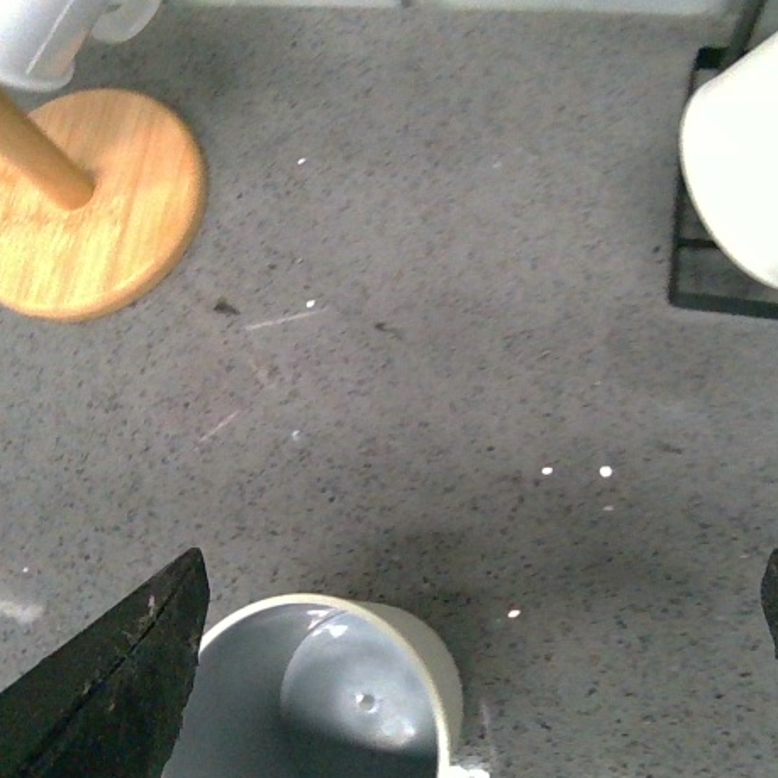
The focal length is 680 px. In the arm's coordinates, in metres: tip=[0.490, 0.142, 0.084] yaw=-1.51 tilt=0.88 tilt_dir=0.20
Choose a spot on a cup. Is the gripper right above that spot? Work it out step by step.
Cup: at (21, 43)
Going straight down, the gripper lands at: (505, 624)
Offset right in the picture ≈ -0.150 m
Offset up in the picture ≈ 0.175 m
Picture right, in the arm's axes = (cos(yaw), sin(yaw)) = (cos(-1.51), sin(-1.51)) = (0.061, -0.998)
Picture up, in the arm's axes = (-sin(yaw), cos(yaw)) = (0.998, 0.061)
Move = offset right * picture right + offset up * picture up = -0.150 * (0.061, -0.998) + 0.175 * (0.998, 0.061) = (0.166, 0.160) m
Goal = tip + move = (0.490, 0.142) + (0.166, 0.160) = (0.656, 0.302) m
Distance to move = sqrt(0.166^2 + 0.160^2) = 0.231 m
Lined up (within 0.02 m)? 0.231 >= 0.02, so no
